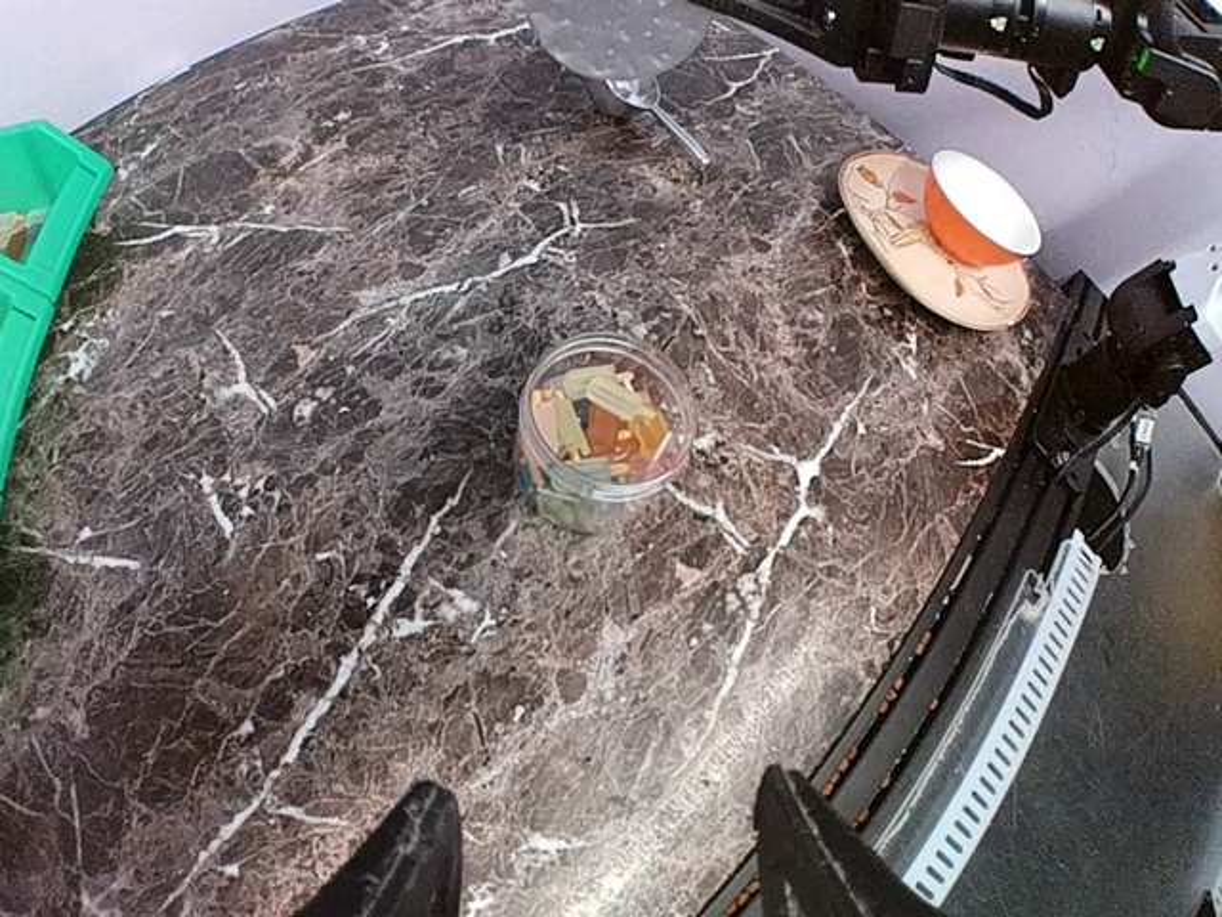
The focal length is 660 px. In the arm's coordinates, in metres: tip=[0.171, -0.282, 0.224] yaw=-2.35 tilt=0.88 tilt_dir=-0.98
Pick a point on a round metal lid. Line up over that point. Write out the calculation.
Round metal lid: pixel (608, 39)
Where the gripper would land: (501, 769)
Error right in the image ≈ 0.016 m
Error up in the image ≈ 0.284 m
Image right, in the arm's axes = (cos(yaw), sin(yaw)) = (cos(-2.35), sin(-2.35)) = (-0.703, -0.711)
Image up, in the arm's axes = (-sin(yaw), cos(yaw)) = (0.711, -0.703)
Move = error right × image right + error up × image up = 0.016 × (-0.703, -0.711) + 0.284 × (0.711, -0.703) = (0.191, -0.211) m
Target = tip + move = (0.171, -0.282) + (0.191, -0.211) = (0.362, -0.493) m
Length of the move = √(0.191² + (-0.211)²) = 0.285 m
Lined up already (within 0.02 m)? 0.285 ≥ 0.02, so no
